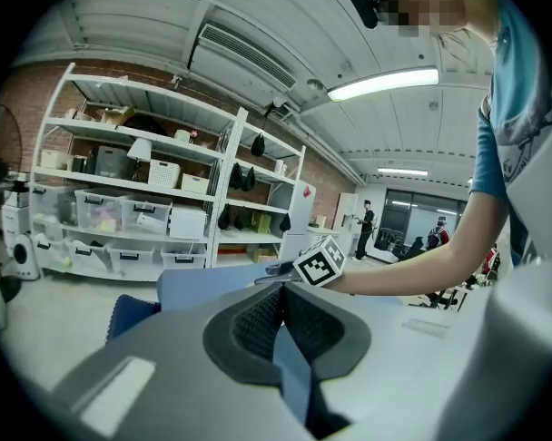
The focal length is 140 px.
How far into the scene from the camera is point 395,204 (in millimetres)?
3844

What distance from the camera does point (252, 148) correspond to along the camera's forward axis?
4.479 ft

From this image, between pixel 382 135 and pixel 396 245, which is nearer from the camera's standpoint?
pixel 382 135

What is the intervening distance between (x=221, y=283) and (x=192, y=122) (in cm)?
187.7

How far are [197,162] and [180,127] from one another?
0.51 metres

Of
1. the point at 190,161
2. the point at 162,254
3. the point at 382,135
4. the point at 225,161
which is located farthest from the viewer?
the point at 382,135

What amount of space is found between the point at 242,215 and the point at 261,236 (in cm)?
51.0

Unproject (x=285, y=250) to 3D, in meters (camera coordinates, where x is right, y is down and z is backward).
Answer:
(0.148, 0.478, -2.114)

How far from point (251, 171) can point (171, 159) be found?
3.497 ft

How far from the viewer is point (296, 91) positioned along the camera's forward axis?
1606mm

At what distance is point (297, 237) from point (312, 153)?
1970 mm

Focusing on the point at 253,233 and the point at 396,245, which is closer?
the point at 253,233

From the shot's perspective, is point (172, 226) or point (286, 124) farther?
point (286, 124)

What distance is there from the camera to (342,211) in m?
3.92

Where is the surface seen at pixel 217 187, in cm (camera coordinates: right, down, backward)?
(-56.2, -31.6, -124.3)

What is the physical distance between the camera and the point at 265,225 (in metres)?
1.99

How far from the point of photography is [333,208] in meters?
3.94

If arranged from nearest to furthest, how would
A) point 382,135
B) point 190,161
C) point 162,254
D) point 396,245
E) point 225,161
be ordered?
1. point 162,254
2. point 225,161
3. point 190,161
4. point 382,135
5. point 396,245

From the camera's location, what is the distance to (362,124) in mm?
1906

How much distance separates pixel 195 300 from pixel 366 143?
11.958ft

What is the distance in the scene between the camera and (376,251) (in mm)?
4132

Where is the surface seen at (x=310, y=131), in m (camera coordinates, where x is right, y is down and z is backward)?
(0.602, -1.569, -2.097)

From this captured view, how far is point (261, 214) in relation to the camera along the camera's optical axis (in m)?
1.93
